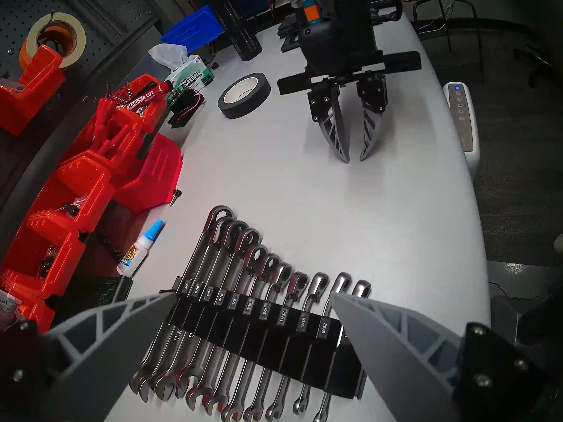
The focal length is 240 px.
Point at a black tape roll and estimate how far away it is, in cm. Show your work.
Position in the image: (246, 94)
Edge pixels: (222, 111), (267, 80)
Span in the image = sqrt((267 - 222)^2 + (111 - 80)^2) = 55 px
True span: about 10.4 cm
Depth = focal length * true span / span in the image = 240 * 10.4 / 55 = 45.4 cm
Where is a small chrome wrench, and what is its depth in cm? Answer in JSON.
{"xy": [363, 287], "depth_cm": 20.0}
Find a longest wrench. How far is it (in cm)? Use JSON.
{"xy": [160, 345], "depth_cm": 26.3}
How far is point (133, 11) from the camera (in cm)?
55.0
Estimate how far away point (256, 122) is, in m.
0.422
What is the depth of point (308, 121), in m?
0.354
